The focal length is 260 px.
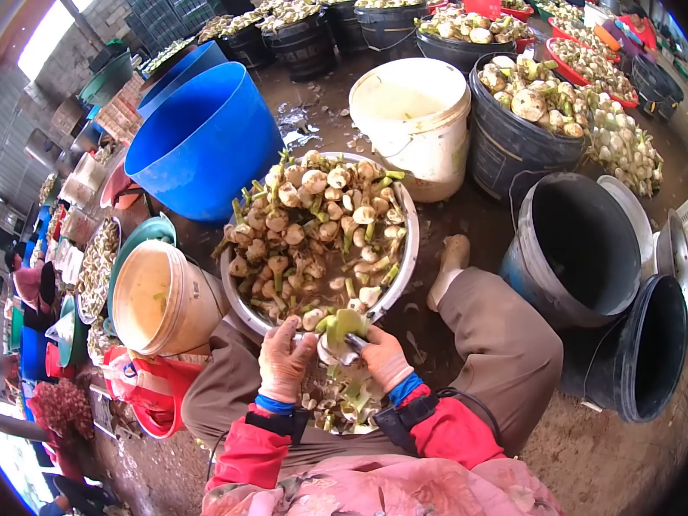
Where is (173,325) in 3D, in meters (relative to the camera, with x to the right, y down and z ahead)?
(-0.387, 0.155, 0.495)

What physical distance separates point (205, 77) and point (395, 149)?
36.35 inches

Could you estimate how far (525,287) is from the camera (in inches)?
17.16

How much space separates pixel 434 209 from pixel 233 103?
28.53 inches

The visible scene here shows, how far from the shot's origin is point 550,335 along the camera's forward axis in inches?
10.78

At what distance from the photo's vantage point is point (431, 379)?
1.989ft

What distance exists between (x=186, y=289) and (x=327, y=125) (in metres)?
0.929

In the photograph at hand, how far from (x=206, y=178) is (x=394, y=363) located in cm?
73.4

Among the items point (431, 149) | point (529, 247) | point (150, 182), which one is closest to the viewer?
point (529, 247)

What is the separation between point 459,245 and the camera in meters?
0.700

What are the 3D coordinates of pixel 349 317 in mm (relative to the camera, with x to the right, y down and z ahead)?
(10, 97, 427)

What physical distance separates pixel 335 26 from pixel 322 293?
1734mm

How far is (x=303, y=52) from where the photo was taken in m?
1.083

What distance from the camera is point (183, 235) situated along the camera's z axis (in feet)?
3.606

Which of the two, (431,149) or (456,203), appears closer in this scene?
(431,149)

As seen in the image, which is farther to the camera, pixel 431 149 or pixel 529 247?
pixel 431 149

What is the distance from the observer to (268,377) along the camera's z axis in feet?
1.205

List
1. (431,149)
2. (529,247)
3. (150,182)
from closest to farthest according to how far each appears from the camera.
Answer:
(529,247), (431,149), (150,182)

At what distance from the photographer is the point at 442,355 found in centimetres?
65.6

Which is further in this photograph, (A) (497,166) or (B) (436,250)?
(B) (436,250)

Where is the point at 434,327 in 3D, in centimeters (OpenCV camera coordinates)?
(25.9, 19.9, 70.9)

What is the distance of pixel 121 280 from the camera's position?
0.577 meters

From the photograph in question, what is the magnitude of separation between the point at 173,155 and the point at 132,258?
1.062ft
